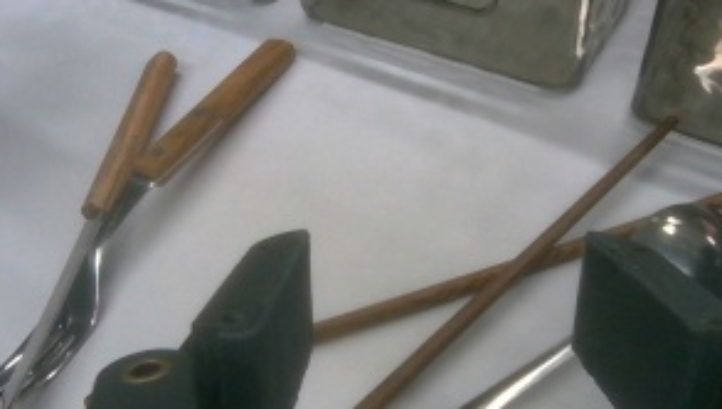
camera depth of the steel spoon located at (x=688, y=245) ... 0.165 m
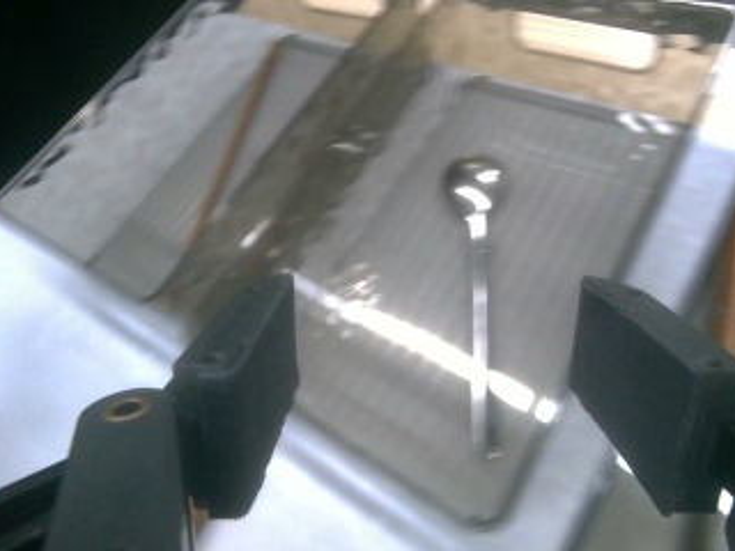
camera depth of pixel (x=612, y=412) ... 0.085 m
